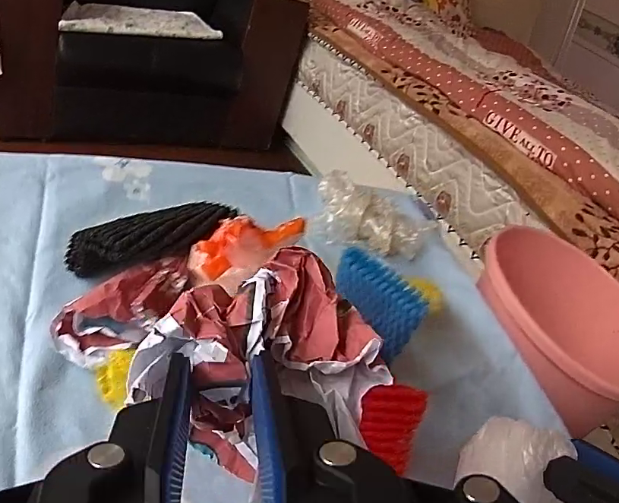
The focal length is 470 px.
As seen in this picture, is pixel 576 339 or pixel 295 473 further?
pixel 576 339

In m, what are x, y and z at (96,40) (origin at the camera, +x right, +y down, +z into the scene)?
(-0.560, -0.585, 1.092)

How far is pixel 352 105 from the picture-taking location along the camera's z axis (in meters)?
1.230

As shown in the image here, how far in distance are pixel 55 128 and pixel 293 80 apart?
0.780 m

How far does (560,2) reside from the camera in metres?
2.529

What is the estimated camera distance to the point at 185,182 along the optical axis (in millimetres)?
381

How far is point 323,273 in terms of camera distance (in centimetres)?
16.3

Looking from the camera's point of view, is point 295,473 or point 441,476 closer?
point 295,473

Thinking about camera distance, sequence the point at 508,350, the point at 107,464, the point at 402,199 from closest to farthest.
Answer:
the point at 107,464 < the point at 508,350 < the point at 402,199

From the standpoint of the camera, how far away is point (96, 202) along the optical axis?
12.92 inches

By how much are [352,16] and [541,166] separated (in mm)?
807

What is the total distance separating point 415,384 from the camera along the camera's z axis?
0.977 feet

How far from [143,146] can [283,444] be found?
56.44 inches

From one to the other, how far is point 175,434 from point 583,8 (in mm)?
3683

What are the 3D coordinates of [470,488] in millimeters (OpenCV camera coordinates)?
(30, 41, 73)

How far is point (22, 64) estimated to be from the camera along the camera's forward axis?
3.442ft

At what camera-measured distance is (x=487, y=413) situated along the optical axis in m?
0.297

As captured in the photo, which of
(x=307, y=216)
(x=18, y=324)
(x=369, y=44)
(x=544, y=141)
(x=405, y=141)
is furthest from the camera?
(x=369, y=44)

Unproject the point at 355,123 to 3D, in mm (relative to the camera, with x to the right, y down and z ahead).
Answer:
(129, -340, 1225)

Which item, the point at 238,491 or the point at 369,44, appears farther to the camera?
the point at 369,44

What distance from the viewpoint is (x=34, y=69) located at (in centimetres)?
107.3

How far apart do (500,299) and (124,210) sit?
31.0 cm

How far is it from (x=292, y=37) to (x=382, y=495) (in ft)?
4.808
